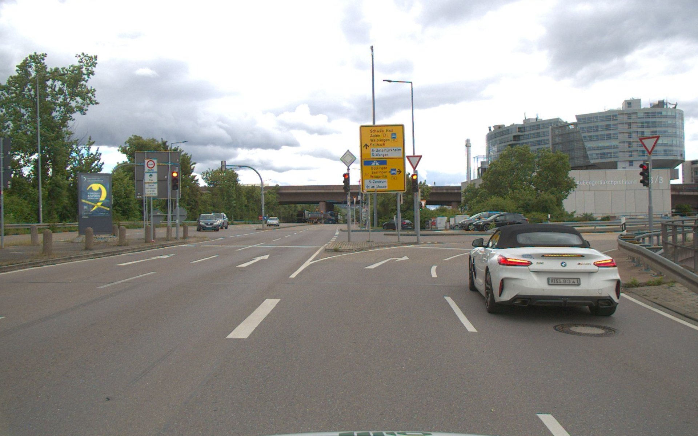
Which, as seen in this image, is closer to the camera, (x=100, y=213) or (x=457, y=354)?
(x=457, y=354)

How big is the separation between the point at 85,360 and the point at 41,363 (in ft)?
1.28

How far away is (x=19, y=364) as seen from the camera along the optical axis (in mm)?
5722

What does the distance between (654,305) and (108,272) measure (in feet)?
38.2

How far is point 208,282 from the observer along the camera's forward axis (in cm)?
1191

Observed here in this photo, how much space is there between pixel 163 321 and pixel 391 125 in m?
22.7

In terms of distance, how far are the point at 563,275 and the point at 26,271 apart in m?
12.5

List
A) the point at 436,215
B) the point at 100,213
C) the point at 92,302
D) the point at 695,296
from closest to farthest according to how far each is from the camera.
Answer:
the point at 92,302 < the point at 695,296 < the point at 100,213 < the point at 436,215

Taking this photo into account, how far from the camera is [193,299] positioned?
979 centimetres

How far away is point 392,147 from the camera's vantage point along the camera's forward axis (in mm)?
29367

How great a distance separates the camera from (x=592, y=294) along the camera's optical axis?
24.3 ft

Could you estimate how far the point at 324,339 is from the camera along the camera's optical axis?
22.9 ft

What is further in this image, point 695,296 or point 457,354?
point 695,296

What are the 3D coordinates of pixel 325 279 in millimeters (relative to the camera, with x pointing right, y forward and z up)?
(-631, 12683, -1350)

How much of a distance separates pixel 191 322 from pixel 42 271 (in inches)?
317

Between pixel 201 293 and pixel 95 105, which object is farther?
pixel 95 105

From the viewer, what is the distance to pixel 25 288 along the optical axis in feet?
36.2

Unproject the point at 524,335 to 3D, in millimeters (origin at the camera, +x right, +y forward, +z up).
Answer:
(2156, 7467, -1474)

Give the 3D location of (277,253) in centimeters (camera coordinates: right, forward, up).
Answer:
(-281, 2154, -137)

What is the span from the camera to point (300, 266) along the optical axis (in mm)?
15960

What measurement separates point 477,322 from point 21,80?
44.8 m

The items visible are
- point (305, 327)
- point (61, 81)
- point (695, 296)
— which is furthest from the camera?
point (61, 81)

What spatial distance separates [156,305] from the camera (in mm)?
9261
